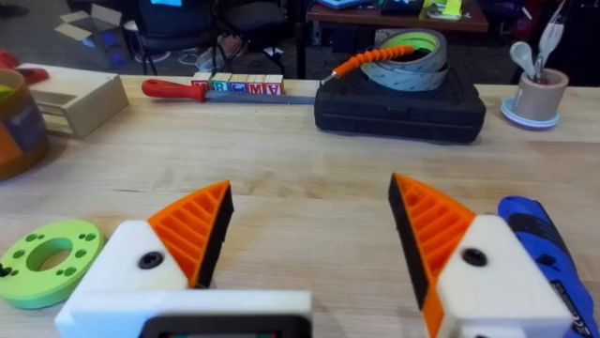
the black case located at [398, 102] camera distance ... 18.4 inches
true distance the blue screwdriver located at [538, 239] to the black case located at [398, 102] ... 9.2 inches
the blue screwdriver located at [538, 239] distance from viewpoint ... 12.3 inches
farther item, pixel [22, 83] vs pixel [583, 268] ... pixel [22, 83]
